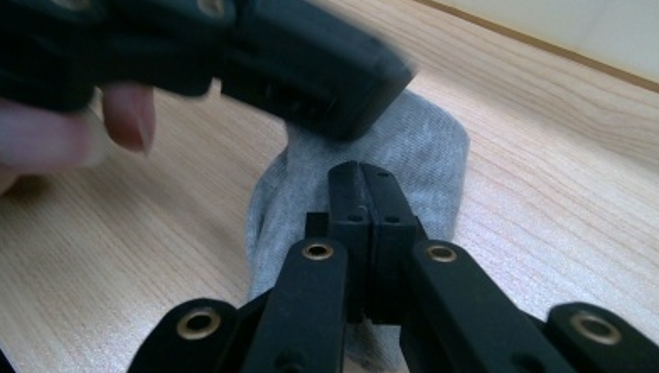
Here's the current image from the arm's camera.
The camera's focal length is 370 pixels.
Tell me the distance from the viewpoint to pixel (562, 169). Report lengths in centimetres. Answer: 13.3
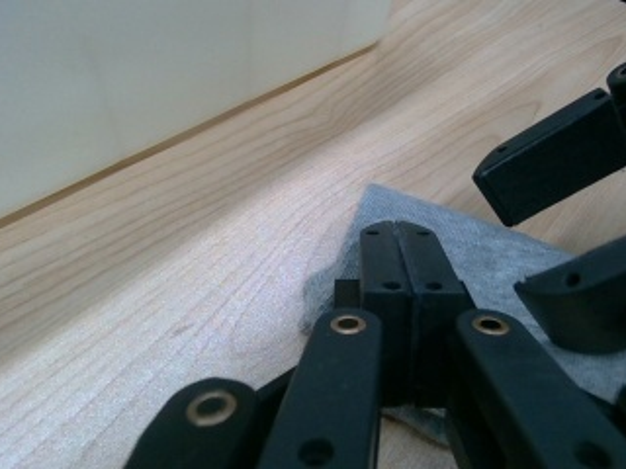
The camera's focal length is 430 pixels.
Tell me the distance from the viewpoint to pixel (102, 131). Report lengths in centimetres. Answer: 14.1
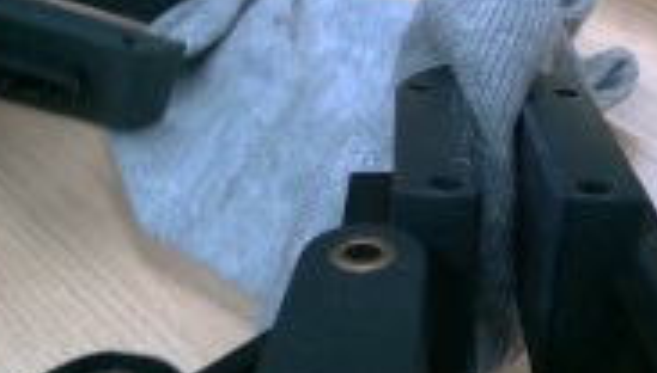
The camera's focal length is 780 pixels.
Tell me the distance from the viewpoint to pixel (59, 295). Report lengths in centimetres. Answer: 18.1
